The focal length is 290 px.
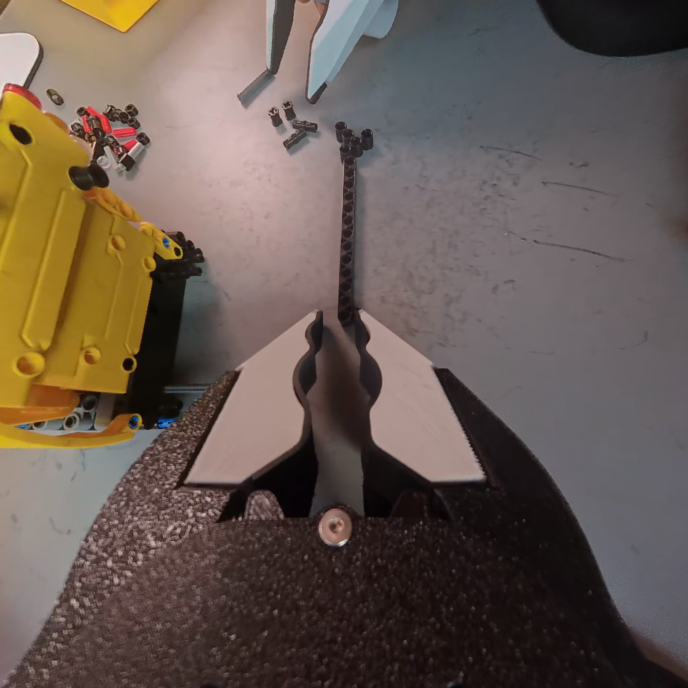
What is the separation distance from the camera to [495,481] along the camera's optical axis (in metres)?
0.064

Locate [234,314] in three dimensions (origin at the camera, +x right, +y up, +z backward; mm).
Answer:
(-63, 17, -166)

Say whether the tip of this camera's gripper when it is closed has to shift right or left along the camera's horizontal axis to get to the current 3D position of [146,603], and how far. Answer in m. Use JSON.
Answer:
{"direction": "left", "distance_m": 0.029}

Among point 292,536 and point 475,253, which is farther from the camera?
point 475,253

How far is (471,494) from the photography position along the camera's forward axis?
62 mm

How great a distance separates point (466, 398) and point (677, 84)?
0.237 meters

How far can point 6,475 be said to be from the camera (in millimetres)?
159

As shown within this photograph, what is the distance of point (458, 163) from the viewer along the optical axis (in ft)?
0.558

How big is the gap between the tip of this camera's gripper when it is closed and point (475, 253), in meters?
0.079

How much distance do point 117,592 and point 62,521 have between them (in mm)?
159

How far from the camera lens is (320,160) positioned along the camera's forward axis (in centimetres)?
18.4

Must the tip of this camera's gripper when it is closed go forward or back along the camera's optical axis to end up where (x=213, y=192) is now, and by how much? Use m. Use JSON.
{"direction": "forward", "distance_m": 0.036}

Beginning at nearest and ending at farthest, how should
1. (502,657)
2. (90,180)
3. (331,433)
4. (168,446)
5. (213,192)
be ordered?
(502,657), (168,446), (90,180), (331,433), (213,192)

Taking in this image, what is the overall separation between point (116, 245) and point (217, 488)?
4.52 inches

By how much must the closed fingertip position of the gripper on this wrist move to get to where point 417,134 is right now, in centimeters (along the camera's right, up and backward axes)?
(4.6, 11.5, -2.6)

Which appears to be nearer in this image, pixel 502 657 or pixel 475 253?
pixel 502 657

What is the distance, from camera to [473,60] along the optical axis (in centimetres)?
18.6

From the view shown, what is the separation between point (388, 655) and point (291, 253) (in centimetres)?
16.7

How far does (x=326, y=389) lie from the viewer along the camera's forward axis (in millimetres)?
149

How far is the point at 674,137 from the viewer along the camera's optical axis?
15.6cm

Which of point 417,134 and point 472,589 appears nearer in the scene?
point 472,589

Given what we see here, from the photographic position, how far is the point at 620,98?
0.545 feet

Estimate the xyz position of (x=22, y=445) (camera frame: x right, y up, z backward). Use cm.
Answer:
(-9.4, -3.0, -8.4)

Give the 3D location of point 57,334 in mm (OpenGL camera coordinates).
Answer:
(-97, 3, -97)

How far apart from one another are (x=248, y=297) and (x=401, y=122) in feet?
0.480

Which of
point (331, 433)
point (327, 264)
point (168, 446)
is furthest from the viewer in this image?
point (327, 264)

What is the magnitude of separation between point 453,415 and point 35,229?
0.133 metres
